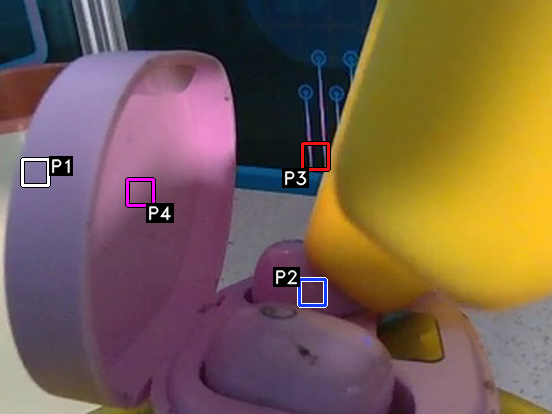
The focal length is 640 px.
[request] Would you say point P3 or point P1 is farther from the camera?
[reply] point P3
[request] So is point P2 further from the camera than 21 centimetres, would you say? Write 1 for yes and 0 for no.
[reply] 0
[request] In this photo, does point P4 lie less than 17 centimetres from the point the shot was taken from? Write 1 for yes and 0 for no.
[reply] 1
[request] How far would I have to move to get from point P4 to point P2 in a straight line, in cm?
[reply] 2.6
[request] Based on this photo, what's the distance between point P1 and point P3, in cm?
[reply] 69.7
